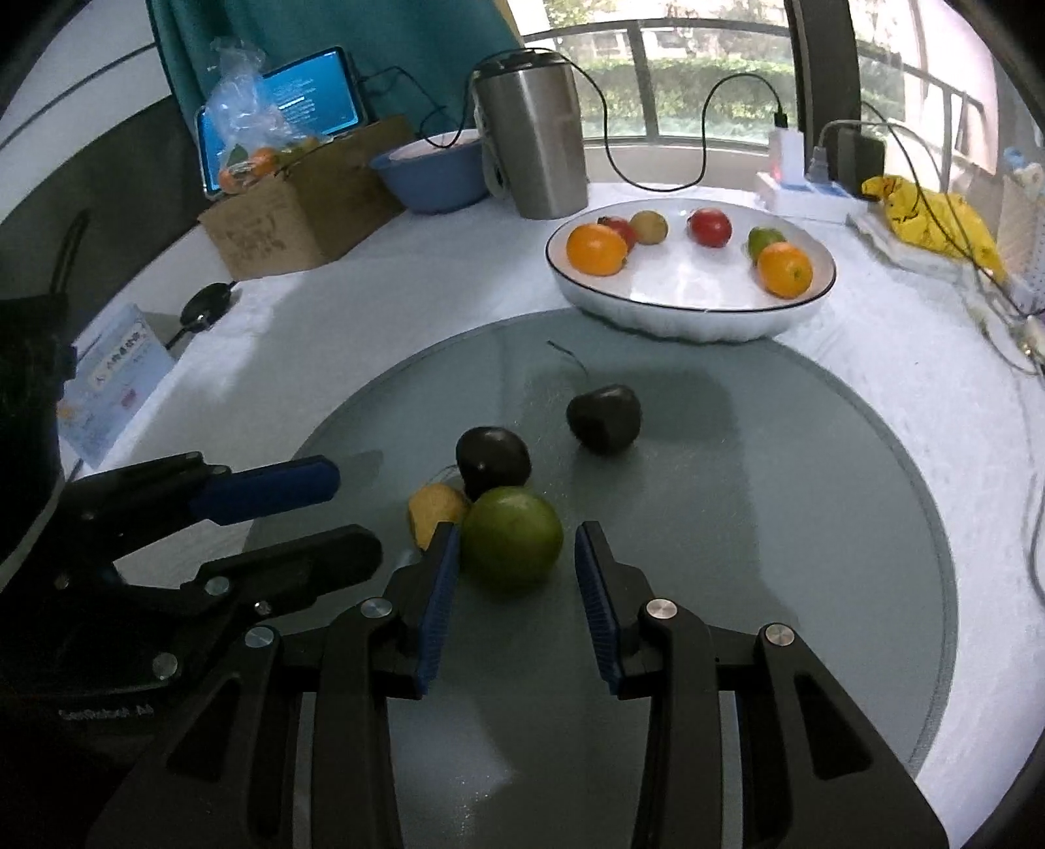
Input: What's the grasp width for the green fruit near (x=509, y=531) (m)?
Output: Approximately 0.030 m.
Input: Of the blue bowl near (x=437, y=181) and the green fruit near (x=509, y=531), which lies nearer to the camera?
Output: The green fruit is nearer the lens.
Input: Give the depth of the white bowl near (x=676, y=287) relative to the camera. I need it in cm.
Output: About 21.5 cm from the camera.
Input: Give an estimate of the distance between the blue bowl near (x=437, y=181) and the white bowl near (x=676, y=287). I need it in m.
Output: 0.299 m or so.
